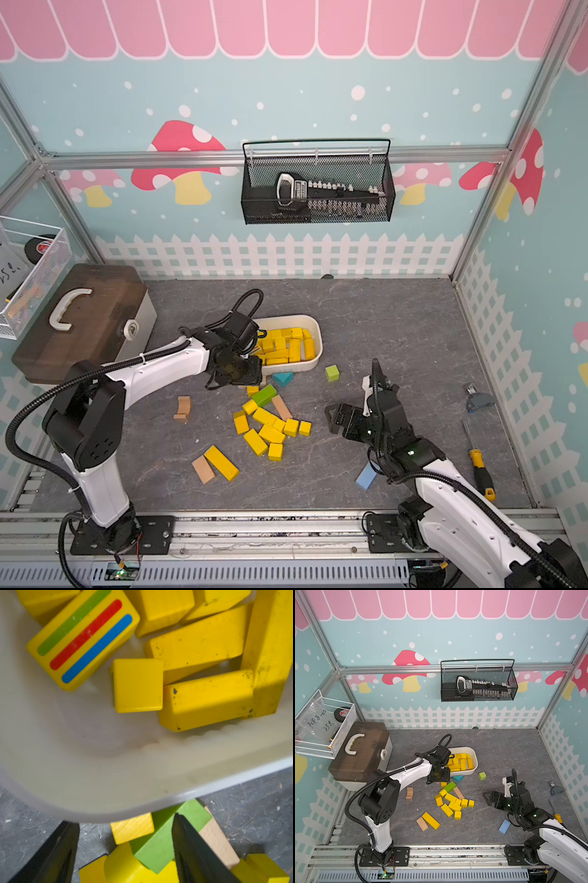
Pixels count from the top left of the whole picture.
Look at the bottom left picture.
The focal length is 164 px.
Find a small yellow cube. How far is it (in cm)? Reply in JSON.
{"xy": [131, 831], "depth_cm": 11.6}
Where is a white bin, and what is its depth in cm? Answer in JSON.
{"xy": [65, 783], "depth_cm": 7.8}
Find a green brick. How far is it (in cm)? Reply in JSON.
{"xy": [161, 843], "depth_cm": 12.2}
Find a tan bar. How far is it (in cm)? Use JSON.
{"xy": [217, 840], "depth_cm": 14.8}
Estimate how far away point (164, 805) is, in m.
0.073
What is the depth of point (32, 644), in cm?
8.3
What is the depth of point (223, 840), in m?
0.149
